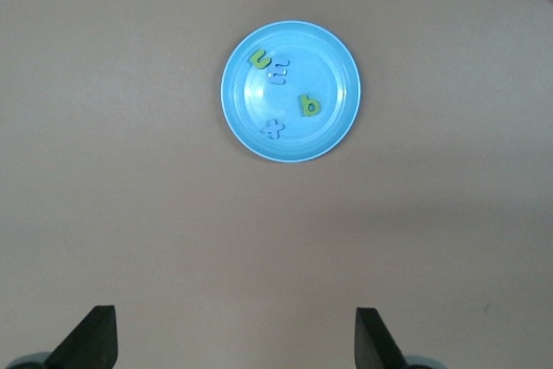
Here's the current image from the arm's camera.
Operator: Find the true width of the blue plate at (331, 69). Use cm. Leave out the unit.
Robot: 20.0
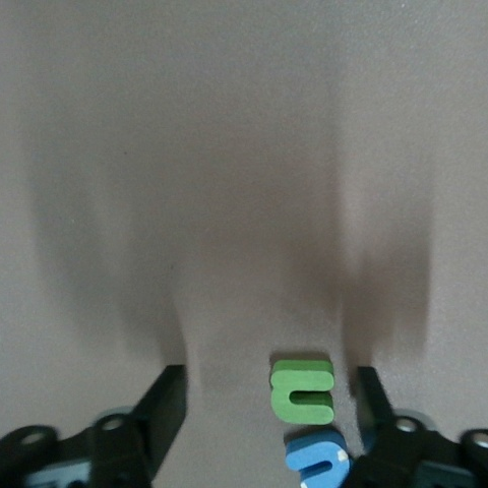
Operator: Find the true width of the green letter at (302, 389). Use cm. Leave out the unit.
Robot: 2.3
